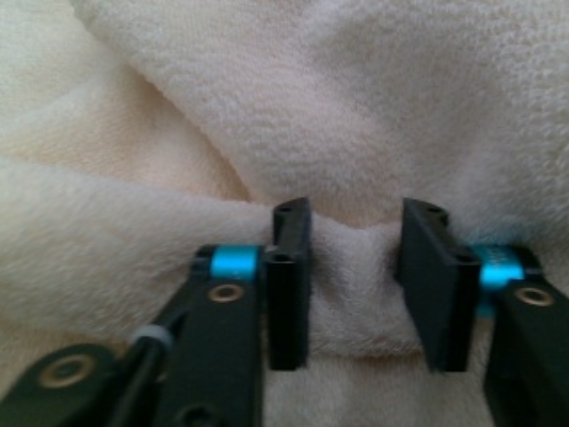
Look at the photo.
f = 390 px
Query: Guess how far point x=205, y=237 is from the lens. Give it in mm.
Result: 92
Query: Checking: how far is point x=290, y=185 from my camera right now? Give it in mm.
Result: 104
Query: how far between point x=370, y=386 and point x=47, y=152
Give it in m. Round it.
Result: 0.12
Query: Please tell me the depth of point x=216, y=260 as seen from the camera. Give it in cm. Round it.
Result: 8
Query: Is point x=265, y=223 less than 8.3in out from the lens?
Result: yes
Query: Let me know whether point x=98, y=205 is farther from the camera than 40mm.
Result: yes
